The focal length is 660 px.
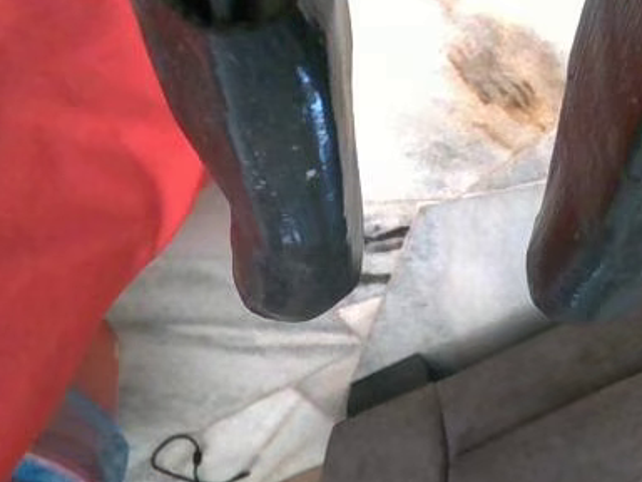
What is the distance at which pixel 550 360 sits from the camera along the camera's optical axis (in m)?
0.795

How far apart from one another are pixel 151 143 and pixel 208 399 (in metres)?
0.546

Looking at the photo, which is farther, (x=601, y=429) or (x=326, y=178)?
(x=601, y=429)

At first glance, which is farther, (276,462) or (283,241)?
(276,462)

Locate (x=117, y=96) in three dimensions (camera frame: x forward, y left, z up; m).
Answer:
(0.558, 0.161, 0.114)

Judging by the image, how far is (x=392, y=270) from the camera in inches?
34.58

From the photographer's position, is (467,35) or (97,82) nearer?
(97,82)

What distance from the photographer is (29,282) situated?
47.9cm

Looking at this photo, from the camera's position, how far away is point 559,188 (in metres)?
0.089

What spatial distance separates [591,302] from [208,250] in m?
0.786

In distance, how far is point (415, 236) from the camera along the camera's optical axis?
0.847m

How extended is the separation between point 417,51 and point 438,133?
9.9 centimetres

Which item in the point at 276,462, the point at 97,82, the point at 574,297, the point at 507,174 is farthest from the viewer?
the point at 276,462

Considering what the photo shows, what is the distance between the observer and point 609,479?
613 mm

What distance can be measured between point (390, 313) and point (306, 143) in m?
0.874

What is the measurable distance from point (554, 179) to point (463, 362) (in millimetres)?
933

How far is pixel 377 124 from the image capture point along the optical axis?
0.754 meters

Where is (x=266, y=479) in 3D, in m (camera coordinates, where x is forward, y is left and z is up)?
(1.154, 0.096, -0.425)

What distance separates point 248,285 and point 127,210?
0.506m

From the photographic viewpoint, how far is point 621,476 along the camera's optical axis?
60.8 cm

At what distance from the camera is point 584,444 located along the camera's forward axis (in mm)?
657

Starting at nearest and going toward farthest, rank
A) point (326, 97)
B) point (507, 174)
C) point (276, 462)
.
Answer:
point (326, 97) → point (507, 174) → point (276, 462)

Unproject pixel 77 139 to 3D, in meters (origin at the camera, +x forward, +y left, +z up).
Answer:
(0.531, 0.184, 0.076)
